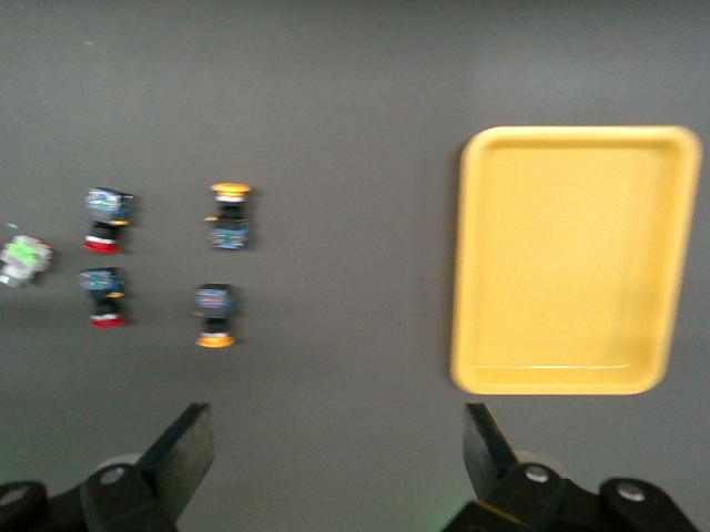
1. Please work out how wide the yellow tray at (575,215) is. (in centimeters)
26.8 cm
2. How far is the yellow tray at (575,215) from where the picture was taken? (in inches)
That's 20.7 in.
